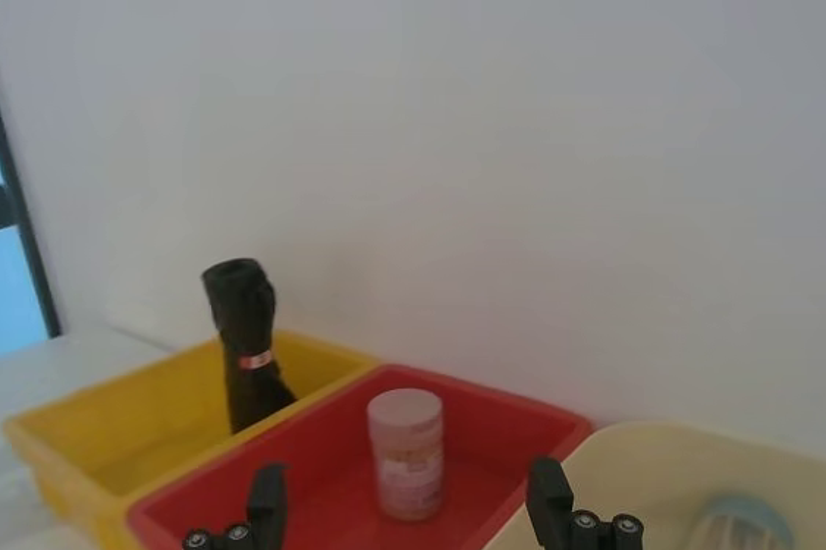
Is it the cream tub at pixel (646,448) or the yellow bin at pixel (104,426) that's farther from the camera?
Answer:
The yellow bin.
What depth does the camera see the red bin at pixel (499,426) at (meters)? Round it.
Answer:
0.41 meters.
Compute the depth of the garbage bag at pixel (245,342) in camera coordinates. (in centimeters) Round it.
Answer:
44 centimeters.
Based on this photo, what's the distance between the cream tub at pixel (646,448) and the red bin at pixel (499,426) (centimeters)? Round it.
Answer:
10 centimeters.
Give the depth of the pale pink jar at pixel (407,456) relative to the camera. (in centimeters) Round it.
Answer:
37 centimeters.
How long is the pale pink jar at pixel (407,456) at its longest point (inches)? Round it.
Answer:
4 inches.
